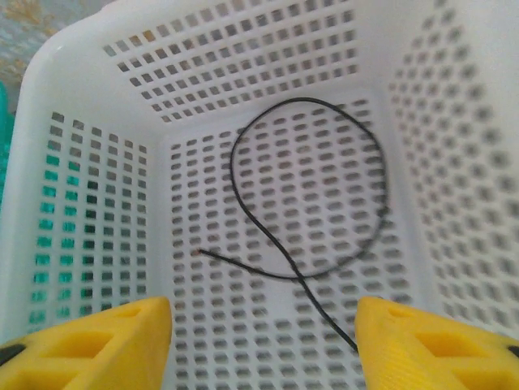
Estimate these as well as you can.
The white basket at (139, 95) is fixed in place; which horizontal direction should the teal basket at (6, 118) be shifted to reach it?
right
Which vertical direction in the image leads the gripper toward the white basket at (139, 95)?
up
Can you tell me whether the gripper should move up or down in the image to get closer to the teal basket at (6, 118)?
up
